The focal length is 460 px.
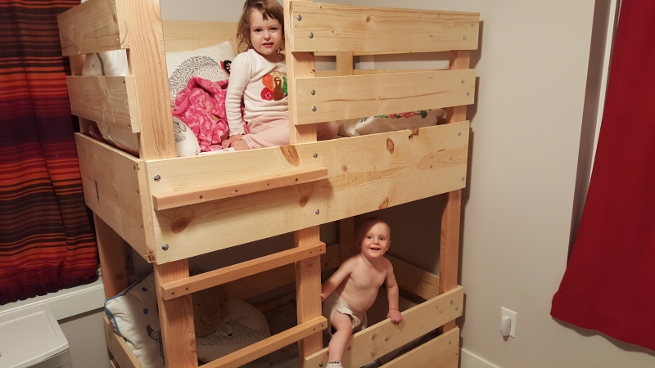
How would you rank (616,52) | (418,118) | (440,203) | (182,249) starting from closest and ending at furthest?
1. (182,249)
2. (616,52)
3. (418,118)
4. (440,203)

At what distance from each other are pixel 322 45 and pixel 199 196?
49 centimetres

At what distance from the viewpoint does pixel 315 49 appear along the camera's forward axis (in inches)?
45.3

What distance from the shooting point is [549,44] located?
1426mm

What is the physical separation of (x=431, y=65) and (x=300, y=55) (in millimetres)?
905

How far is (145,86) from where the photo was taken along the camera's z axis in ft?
3.15

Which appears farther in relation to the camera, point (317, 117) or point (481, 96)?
point (481, 96)

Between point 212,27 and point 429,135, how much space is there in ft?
3.22

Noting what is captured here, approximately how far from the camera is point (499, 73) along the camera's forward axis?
5.19 ft

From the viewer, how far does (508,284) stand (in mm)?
1682

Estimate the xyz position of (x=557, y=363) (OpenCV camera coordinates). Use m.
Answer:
(0.79, 0.61, 1.57)

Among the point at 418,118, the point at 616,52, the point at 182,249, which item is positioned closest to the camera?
the point at 182,249

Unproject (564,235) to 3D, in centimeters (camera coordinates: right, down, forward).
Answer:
(76, 17, 148)

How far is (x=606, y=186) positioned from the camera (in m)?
1.36

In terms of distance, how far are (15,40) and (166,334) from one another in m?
1.06

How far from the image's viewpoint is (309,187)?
4.01ft

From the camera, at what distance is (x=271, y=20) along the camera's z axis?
146 cm

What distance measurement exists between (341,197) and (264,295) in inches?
38.9

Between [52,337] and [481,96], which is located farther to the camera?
[481,96]

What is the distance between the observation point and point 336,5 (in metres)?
1.17

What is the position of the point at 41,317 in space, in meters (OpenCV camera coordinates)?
(-0.91, 0.42, 1.46)

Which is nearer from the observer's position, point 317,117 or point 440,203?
point 317,117

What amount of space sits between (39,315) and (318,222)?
0.97 m
